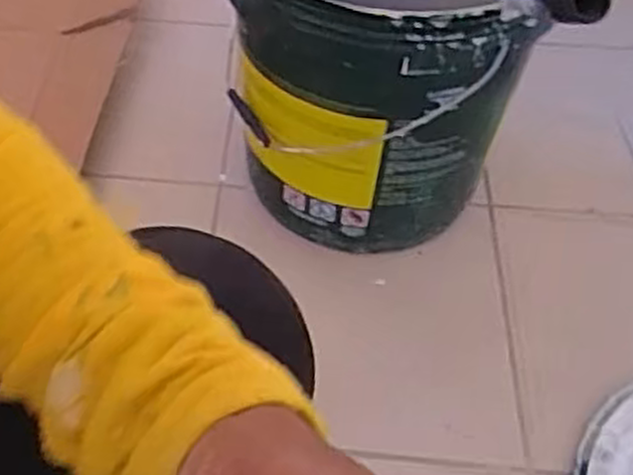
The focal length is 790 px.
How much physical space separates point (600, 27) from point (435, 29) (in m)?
0.667

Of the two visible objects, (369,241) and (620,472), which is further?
(369,241)

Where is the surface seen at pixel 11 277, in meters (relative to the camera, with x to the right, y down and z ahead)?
(-0.113, 0.015, 0.285)

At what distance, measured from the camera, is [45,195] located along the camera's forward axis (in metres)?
0.302

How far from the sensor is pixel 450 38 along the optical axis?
624mm

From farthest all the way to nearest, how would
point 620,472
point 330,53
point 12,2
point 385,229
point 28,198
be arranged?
point 12,2 > point 385,229 > point 620,472 > point 330,53 > point 28,198

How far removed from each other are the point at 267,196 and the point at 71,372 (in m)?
0.636

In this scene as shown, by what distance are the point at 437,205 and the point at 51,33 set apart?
25.03 inches

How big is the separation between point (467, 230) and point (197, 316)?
68.7 centimetres

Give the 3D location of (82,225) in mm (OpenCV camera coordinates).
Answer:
(-88, -5, 294)

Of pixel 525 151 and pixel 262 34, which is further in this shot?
pixel 525 151

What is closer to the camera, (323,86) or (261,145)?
(323,86)

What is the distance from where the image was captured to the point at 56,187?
0.307 m

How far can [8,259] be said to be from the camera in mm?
288

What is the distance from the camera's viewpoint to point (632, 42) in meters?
1.218

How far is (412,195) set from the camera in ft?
2.642

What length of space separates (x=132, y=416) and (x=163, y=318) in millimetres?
32

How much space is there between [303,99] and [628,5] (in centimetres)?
77.6

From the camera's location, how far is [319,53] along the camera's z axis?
2.137 ft

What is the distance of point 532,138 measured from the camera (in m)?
1.031

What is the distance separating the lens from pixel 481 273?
880 millimetres

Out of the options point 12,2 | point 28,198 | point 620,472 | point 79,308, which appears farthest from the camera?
point 12,2

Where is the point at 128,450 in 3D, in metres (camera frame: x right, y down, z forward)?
(-0.059, 0.067, 0.252)
